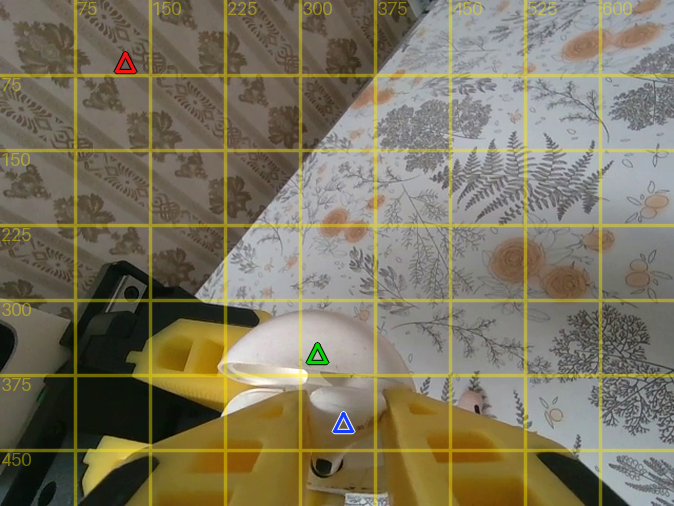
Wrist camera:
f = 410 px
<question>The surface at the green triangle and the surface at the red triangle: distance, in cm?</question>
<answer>roughly 54.7 centimeters</answer>
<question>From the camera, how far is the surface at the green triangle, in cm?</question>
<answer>roughly 9.1 centimeters</answer>
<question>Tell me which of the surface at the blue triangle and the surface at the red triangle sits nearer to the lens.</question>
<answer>the surface at the blue triangle</answer>
